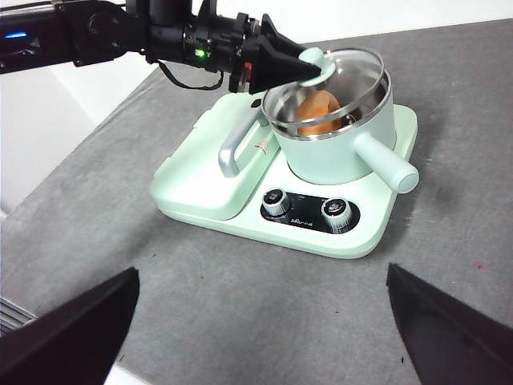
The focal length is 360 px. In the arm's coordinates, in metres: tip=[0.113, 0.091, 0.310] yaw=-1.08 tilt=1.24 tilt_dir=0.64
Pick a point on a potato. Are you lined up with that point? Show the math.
Potato: pixel (317, 111)
Spot straight below the gripper: below the image
Gap right in the image ~ 0.012 m
Gap up in the image ~ 0.327 m
Image right, in the arm's axes = (cos(yaw), sin(yaw)) = (cos(-1.08), sin(-1.08)) = (0.471, -0.882)
Image up, in the arm's axes = (-sin(yaw), cos(yaw)) = (0.882, 0.471)
Move = gap right * image right + gap up * image up = 0.012 * (0.471, -0.882) + 0.327 * (0.882, 0.471) = (0.294, 0.143) m
Target = tip + move = (0.113, 0.091) + (0.294, 0.143) = (0.407, 0.234) m
Length of the move = sqrt(0.294**2 + 0.143**2) = 0.327 m
Lined up (within 0.02 m)? 0.327 >= 0.02, so no
